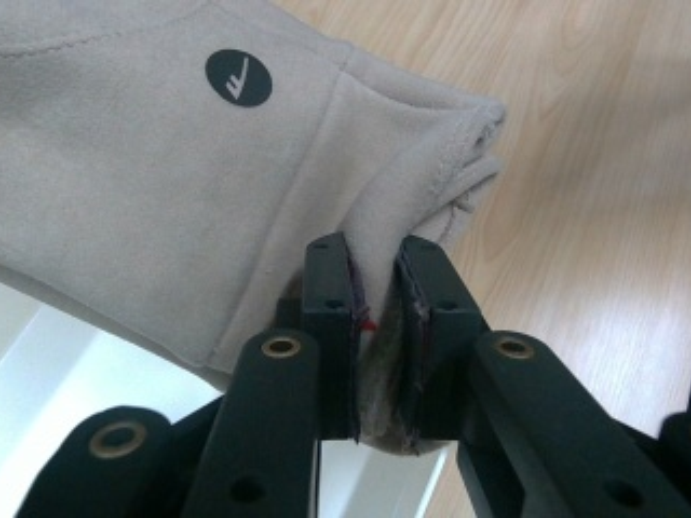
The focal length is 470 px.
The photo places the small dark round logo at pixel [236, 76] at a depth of 15 cm.
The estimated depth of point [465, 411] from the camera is 8 cm.
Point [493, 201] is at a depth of 33 cm.
